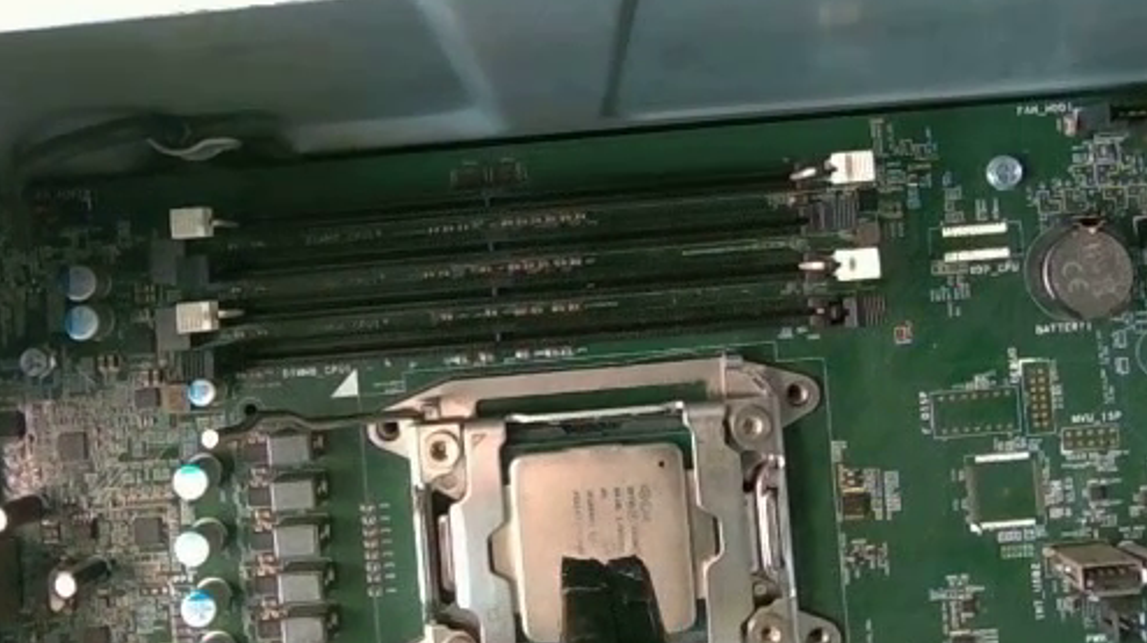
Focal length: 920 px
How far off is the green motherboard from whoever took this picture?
Estimated at 20.7 cm.
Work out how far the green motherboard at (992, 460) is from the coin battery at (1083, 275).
My estimate is 4.6 cm.
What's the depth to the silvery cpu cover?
20.1 cm, roughly.
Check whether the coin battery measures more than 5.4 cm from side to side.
Nope.
